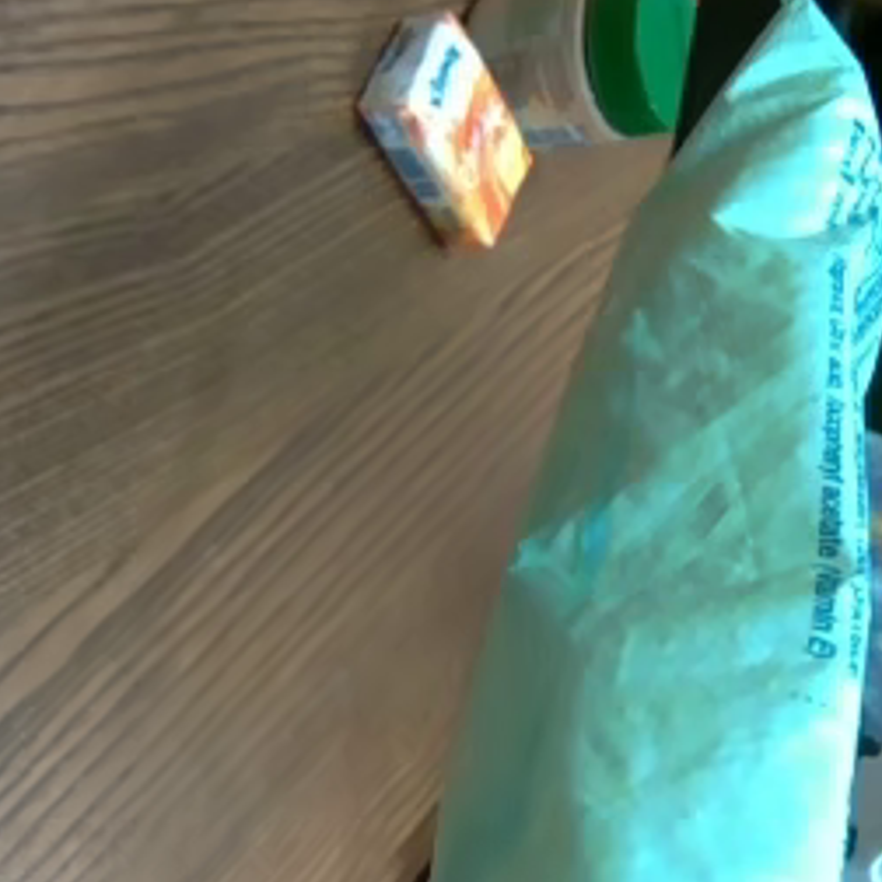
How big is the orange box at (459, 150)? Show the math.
Real span ~ 7.9 cm
Edge pixels: (392, 39), (502, 222)
Apparent span = sqrt((502 - 392)**2 + (222 - 39)**2) = 214 px
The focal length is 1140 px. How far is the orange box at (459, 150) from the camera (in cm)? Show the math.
Distance from the camera = focal length * real span / apparent span = 1140 * 7.9 / 214 = 42.1 cm
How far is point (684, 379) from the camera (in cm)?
8.6
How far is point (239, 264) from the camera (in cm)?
37.4
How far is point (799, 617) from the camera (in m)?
0.077
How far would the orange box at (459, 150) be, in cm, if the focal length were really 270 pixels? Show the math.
Distance from the camera = focal length * real span / apparent span = 270 * 7.9 / 214 = 10.0 cm
